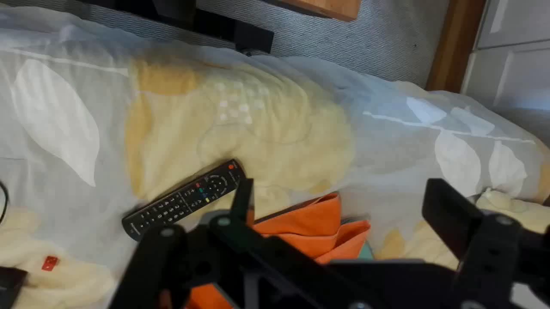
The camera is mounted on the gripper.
Input: Roughly how long would you say the remote control seen at (211, 186) is in mm? Just the number.
Output: 214
Input: open gripper how much for the remote control seen at (211, 186) in mm? Just the number.
Output: 49
